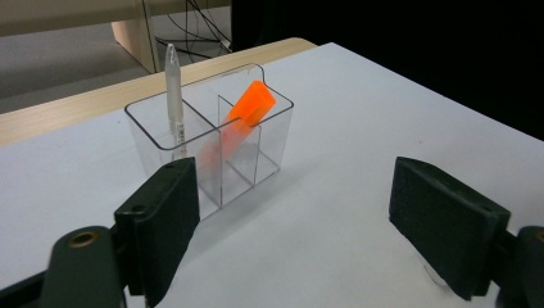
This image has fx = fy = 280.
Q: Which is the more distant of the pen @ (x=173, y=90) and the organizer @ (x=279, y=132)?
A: The organizer.
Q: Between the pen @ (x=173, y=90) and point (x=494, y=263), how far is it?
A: 20.8 centimeters.
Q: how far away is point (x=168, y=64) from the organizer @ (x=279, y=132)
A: 10.9 centimeters.
